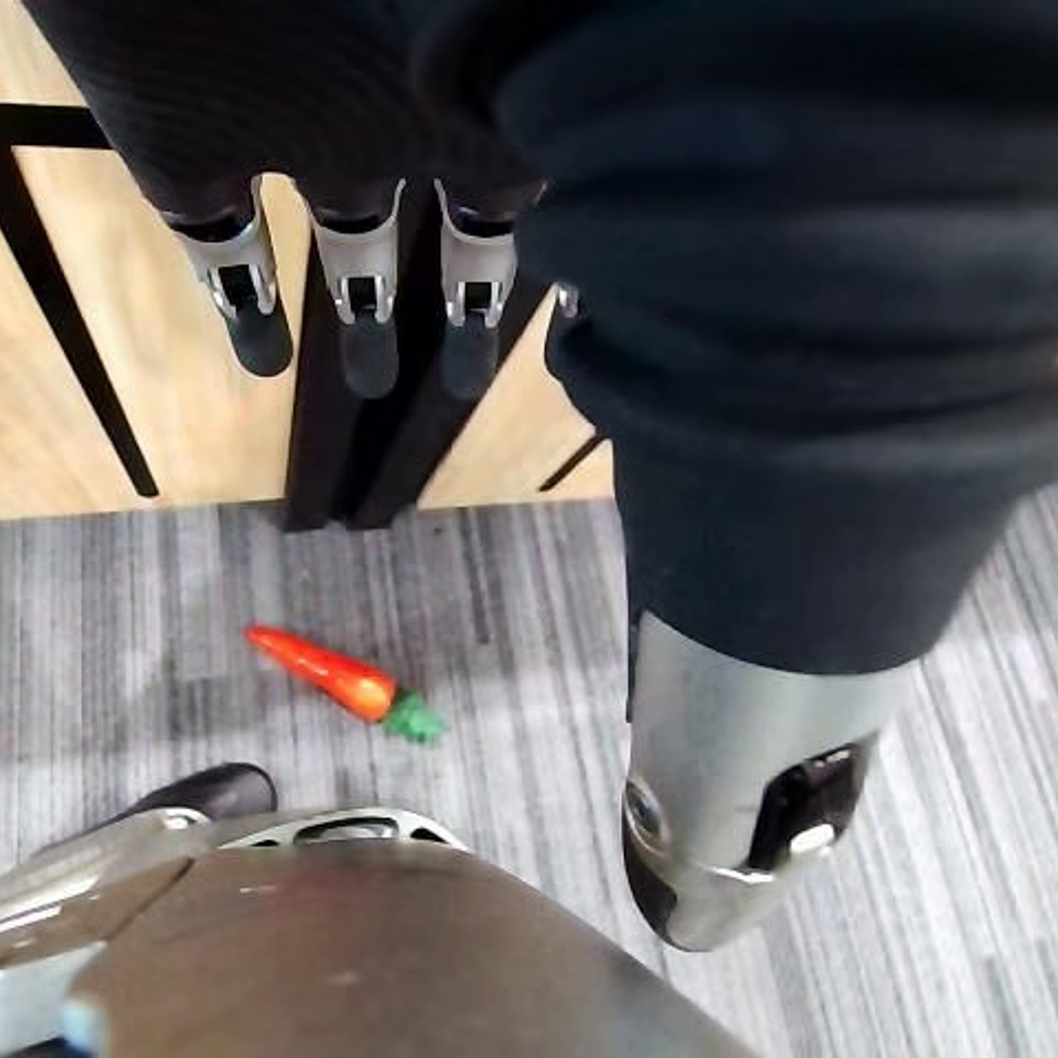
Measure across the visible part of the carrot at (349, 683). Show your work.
True size ~ 21.0 cm
Endpoints: (248, 633), (441, 729)
Size in pixels = sqrt((441 - 248)**2 + (729 - 633)**2) = 216 px
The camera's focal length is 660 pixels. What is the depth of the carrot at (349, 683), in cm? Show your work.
Depth = focal length * true size / size in pixels = 660 * 21.0 / 216 = 64.2 cm
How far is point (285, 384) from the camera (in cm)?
41.1
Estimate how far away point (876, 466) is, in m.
0.06
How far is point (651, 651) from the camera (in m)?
0.10
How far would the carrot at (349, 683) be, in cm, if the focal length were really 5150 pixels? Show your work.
Depth = focal length * true size / size in pixels = 5150 * 21.0 / 216 = 500.7 cm
